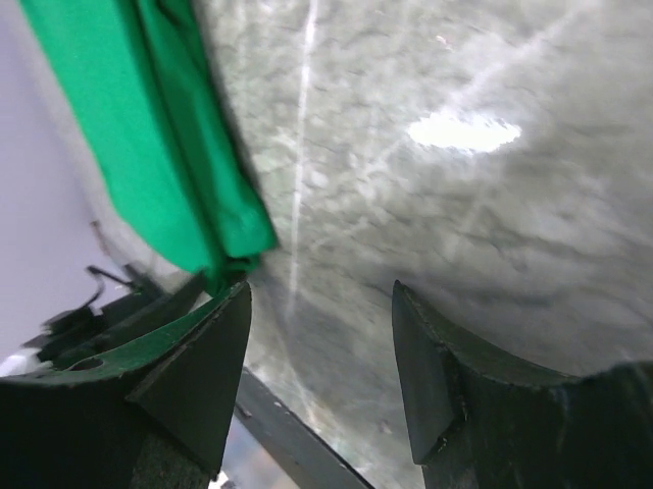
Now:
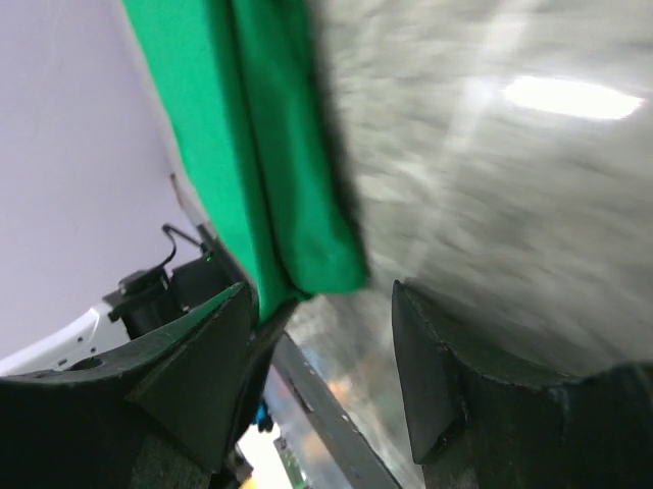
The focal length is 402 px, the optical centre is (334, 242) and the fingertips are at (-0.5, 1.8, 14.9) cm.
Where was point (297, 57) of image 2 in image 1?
[197, 65]
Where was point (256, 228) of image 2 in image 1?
[193, 208]
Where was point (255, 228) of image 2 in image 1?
[192, 208]
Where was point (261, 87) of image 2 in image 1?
[174, 89]
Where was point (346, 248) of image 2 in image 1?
[254, 209]
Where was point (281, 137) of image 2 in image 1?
[193, 125]
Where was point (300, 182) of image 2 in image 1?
[213, 159]
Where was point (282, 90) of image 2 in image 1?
[189, 88]
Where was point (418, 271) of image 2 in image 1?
[298, 217]
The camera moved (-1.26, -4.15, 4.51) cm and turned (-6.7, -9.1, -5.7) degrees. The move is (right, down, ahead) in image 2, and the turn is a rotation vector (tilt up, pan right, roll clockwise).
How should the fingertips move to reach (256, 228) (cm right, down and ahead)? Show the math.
Match in image 1: (193, 208)
Lens distortion: small
Corrected for the turn = (193, 208) rotated by (6.7, 9.1, 5.7) degrees = (266, 152)
Parallax in y = 152 − 228 = -76 px
Pixels from centre = 152 − 242 = -90 px
Depth = (focal length × move down − pixels from centre × move ahead) ÷ parallax = (402 × (-4.15) − (-90) × 4.51) ÷ (-76) = (-1668.3 − (-405.9)) ÷ (-76) = -1262.4 ÷ (-76) = 16.6 cm
Right of the camera = (x − centre x) × depth ÷ focal length = (256 − 334) × 16.6 ÷ 402 = -3.2 cm
Down from the camera = (y − centre y) × depth ÷ focal length = (228 − 242) × 16.6 ÷ 402 = -0.6 cm
Offset = (right, down, depth) − fingertips = (-3.2, -0.6, 16.6) − (-0.5, 1.8, 14.9) = (-2.7, -2.4, 1.7) cm
Between the fingers? no
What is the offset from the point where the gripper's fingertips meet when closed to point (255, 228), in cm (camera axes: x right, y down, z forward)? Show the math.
Match in image 1: (192, 208)
Lens distortion: small
Corrected for the turn = (192, 208) rotated by (6.7, 9.1, 5.7) degrees = (265, 152)
Parallax in y = 152 − 228 = -76 px
Pixels from centre = 152 − 242 = -90 px
Depth = (focal length × move down − pixels from centre × move ahead) ÷ parallax = (402 × (-4.15) − (-90) × 4.51) ÷ (-76) = (-1668.3 − (-405.9)) ÷ (-76) = -1262.4 ÷ (-76) = 16.6 cm
Right of the camera = (x − centre x) × depth ÷ focal length = (255 − 334) × 16.6 ÷ 402 = -3.3 cm
Down from the camera = (y − centre y) × depth ÷ focal length = (228 − 242) × 16.6 ÷ 402 = -0.6 cm
Offset = (right, down, depth) − fingertips = (-3.3, -0.6, 16.6) − (-0.5, 1.8, 14.9) = (-2.8, -2.4, 1.7) cm
Between the fingers? no
